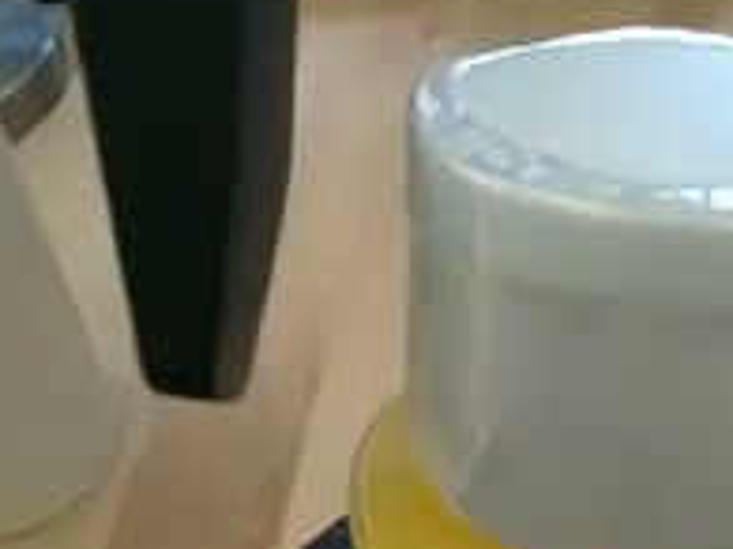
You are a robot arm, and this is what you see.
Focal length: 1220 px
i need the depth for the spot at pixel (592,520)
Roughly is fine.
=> ~0.06 m
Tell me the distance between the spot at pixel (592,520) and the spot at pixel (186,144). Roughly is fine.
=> ~0.03 m
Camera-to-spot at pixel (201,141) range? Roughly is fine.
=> ~0.06 m
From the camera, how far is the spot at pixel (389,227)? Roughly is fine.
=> ~0.38 m
